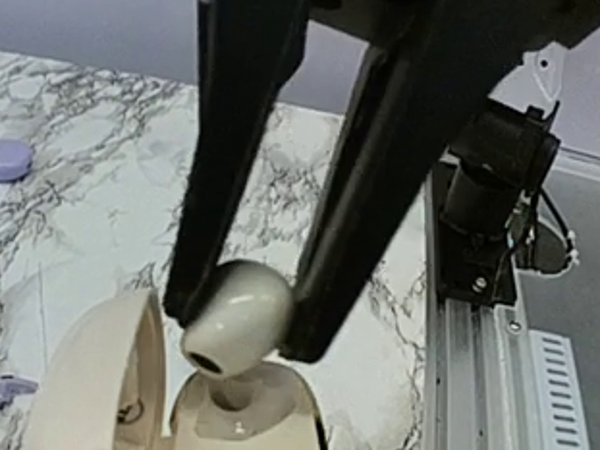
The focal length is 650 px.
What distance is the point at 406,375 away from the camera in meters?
0.44

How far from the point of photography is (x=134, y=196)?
21.57 inches

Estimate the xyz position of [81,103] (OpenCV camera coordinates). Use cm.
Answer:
(-23.0, -12.8, 65.5)

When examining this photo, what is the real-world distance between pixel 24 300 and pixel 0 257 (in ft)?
0.17

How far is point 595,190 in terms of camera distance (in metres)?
0.70

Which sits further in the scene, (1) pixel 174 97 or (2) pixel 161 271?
(1) pixel 174 97

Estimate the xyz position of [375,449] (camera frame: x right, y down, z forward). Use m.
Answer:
(0.048, 0.139, 0.390)

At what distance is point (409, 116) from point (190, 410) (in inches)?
2.10

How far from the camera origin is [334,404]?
16.27 inches

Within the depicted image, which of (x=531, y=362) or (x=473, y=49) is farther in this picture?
(x=531, y=362)

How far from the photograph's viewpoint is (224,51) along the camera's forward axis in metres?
0.08

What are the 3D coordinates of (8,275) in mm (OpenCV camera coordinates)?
(-215, 39, 449)

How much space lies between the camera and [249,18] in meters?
0.08

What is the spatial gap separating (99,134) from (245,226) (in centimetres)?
19.3

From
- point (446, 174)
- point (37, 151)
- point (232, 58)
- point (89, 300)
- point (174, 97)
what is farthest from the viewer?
point (174, 97)

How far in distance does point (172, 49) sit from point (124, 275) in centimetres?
38.4

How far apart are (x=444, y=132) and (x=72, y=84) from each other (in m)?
0.68

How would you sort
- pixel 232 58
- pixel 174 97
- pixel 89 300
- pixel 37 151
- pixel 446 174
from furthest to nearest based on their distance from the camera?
1. pixel 174 97
2. pixel 446 174
3. pixel 37 151
4. pixel 89 300
5. pixel 232 58

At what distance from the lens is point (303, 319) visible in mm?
94

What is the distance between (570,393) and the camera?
455mm

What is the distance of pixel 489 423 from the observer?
0.42 meters

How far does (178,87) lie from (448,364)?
17.05 inches

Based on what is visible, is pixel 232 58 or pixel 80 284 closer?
pixel 232 58
